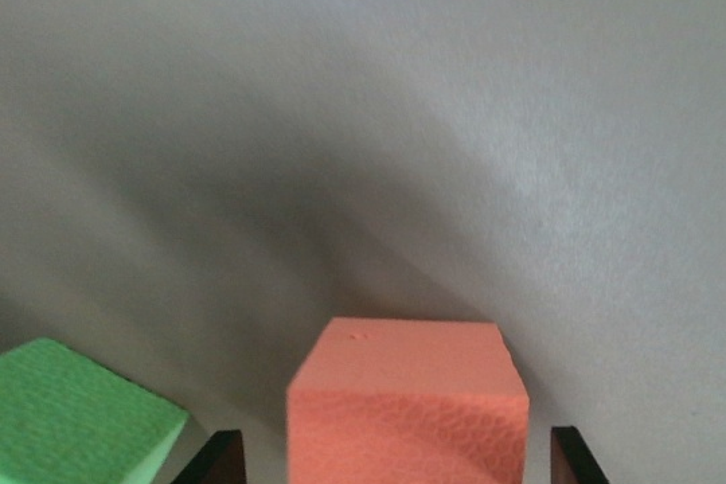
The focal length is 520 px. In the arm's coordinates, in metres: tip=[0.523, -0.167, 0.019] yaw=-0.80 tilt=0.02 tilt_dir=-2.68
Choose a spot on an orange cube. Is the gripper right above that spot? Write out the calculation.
Orange cube: pixel (404, 445)
Going straight down, the gripper lands at: (399, 434)
Gap right in the picture ≈ 0.004 m
Gap up in the picture ≈ 0.020 m (measured in the arm's xy plane; from this camera angle, the point appears below the landing spot)
Picture right, in the arm's axes = (cos(yaw), sin(yaw)) = (cos(-0.80), sin(-0.80)) = (0.697, -0.717)
Picture up, in the arm's axes = (-sin(yaw), cos(yaw)) = (0.717, 0.697)
Move = gap right × picture right + gap up × picture up = 0.004 × (0.697, -0.717) + 0.020 × (0.717, 0.697) = (0.017, 0.011) m
Target = tip + move = (0.523, -0.167) + (0.017, 0.011) = (0.540, -0.156) m
Length of the move = √(0.017² + 0.011²) = 0.02025 m
Lined up (within 0.02 m)? 0.02025 ≥ 0.02, so no
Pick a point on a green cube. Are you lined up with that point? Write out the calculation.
Green cube: pixel (67, 438)
Going straight down, the gripper lands at: (399, 434)
Gap right in the picture ≈ -0.096 m
Gap up in the picture ≈ 0.006 m
Picture right, in the arm's axes = (cos(yaw), sin(yaw)) = (cos(-0.80), sin(-0.80)) = (0.697, -0.717)
Picture up, in the arm's axes = (-sin(yaw), cos(yaw)) = (0.717, 0.697)
Move = gap right × picture right + gap up × picture up = -0.096 × (0.697, -0.717) + 0.006 × (0.717, 0.697) = (-0.063, 0.073) m
Target = tip + move = (0.523, -0.167) + (-0.063, 0.073) = (0.460, -0.094) m
Length of the move = √((-0.063)² + 0.073²) = 0.096 m
Lined up (within 0.02 m)? 0.096 ≥ 0.02, so no
